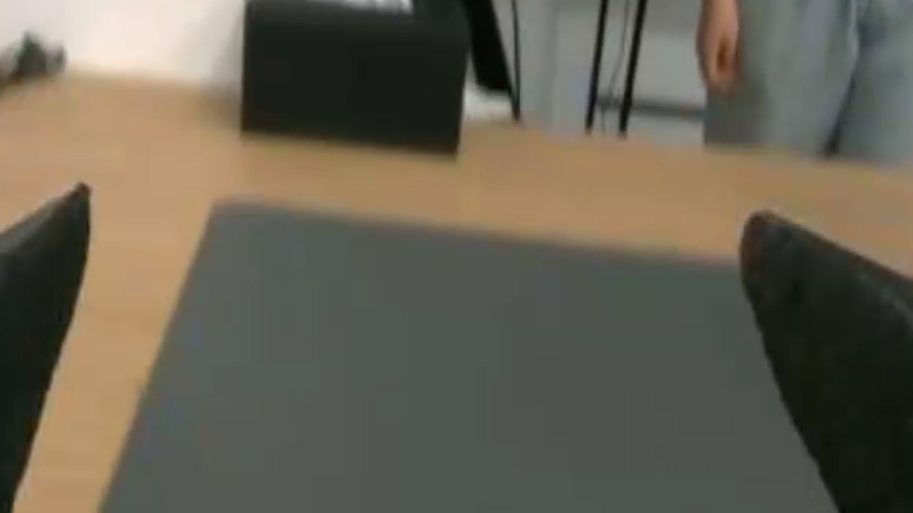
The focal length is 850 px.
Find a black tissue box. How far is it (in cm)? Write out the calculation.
Location: (333, 70)
Edge pixels: (244, 49), (466, 73)
Apparent span = √((466 - 244)² + (73 - 49)²) = 223 px
Real span ≈ 19.6 cm
Depth = focal length × real span / apparent span = 850 × 19.6 / 223 = 74.7 cm
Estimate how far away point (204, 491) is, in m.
0.398
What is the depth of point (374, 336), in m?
0.513
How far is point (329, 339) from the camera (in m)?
0.506
